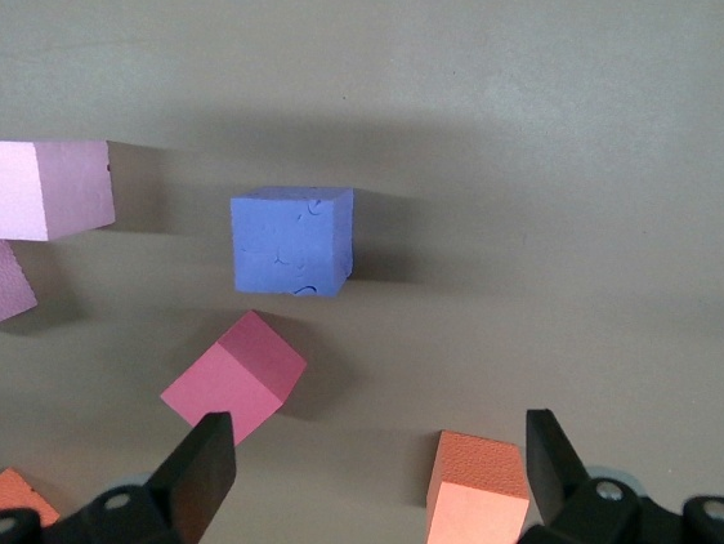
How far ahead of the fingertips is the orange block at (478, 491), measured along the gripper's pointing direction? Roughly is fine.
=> Close to 15 cm.
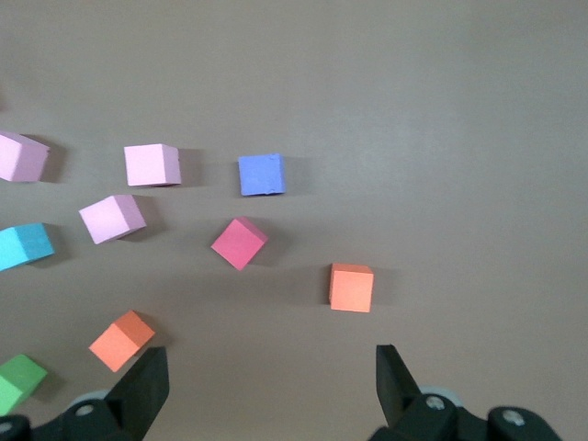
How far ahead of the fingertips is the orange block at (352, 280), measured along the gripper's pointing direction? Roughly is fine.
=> Close to 37 cm.
